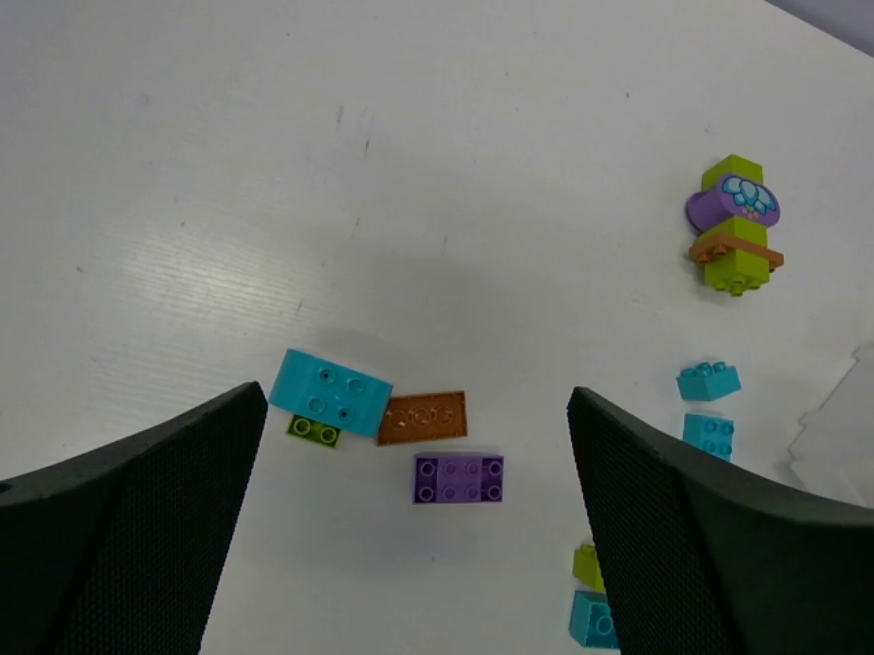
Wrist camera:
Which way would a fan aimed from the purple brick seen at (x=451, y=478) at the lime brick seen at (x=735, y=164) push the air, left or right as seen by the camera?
Right
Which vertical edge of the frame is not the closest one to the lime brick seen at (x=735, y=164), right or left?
Left
